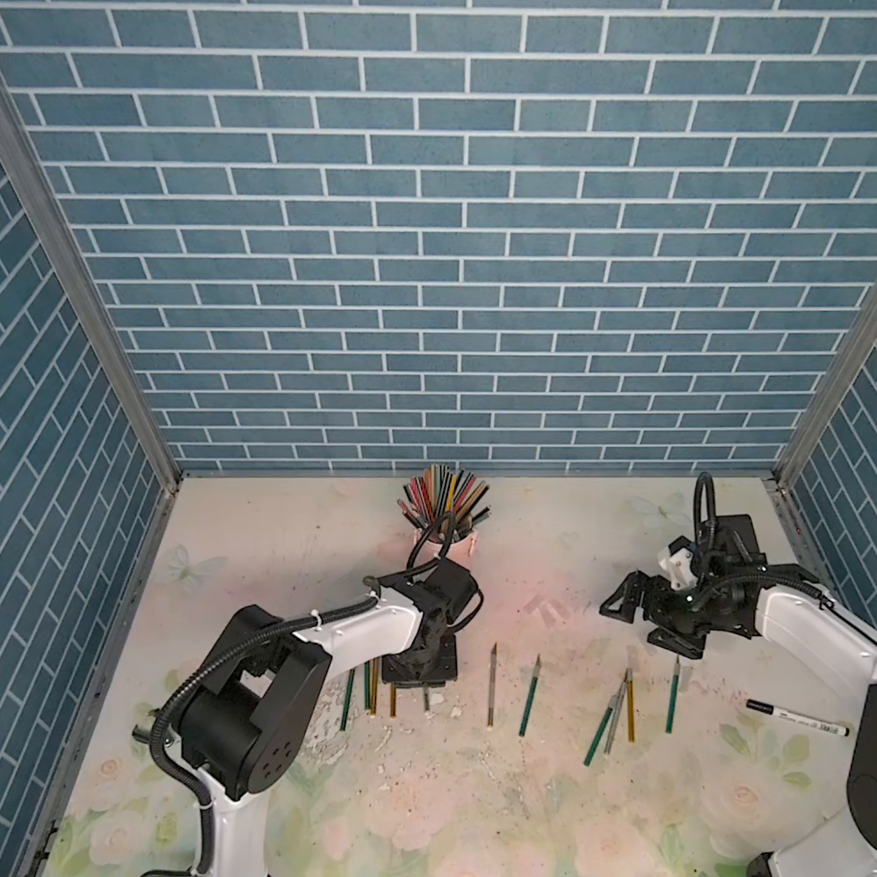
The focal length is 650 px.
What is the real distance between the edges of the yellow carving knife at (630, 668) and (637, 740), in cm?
10.4
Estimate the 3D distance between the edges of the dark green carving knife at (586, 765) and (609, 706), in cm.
9.1
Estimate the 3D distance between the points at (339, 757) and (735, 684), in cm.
58.4
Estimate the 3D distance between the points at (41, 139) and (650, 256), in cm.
82.4
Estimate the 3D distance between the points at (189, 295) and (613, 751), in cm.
91.9
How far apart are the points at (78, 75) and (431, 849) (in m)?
1.032
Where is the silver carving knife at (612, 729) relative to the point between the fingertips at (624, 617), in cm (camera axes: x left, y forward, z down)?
1.9, -0.5, 15.9
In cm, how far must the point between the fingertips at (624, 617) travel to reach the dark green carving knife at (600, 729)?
16.2
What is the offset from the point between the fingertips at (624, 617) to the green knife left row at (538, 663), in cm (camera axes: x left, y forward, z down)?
11.5, 6.2, 7.9
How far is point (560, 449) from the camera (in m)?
1.236
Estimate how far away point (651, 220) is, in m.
0.901
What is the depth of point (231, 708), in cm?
52.4
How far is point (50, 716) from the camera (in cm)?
91.8
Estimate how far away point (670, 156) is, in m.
0.836
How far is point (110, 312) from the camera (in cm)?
100.8
